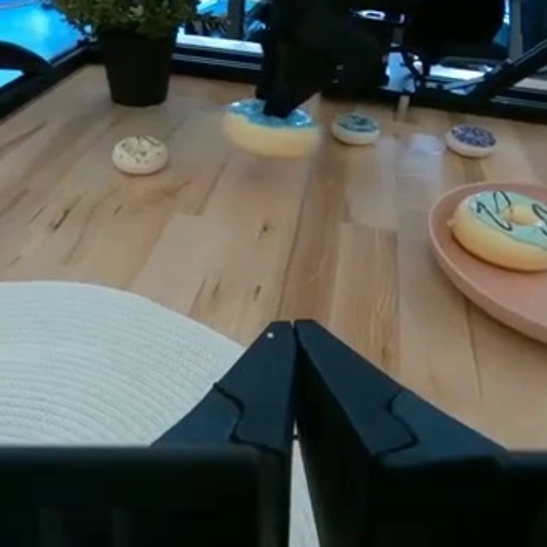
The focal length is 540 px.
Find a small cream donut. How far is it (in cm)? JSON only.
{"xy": [141, 153], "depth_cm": 47.6}
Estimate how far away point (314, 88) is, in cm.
45.0
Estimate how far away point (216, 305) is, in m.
0.34
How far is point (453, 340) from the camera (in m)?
0.33
